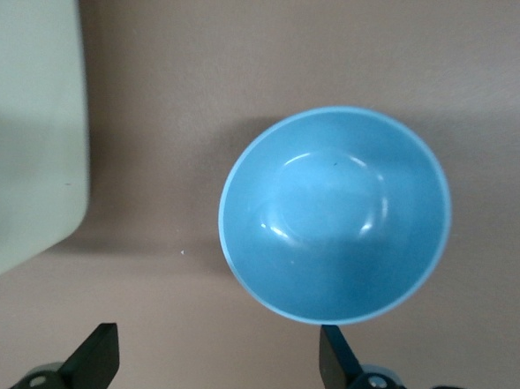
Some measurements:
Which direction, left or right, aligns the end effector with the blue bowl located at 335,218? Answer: right
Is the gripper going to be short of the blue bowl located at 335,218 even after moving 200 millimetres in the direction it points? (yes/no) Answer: No.
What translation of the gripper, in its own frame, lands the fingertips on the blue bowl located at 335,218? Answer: Right: 77 millimetres; up: 53 millimetres; forward: 82 millimetres.
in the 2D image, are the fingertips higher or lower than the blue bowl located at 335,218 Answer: Lower.
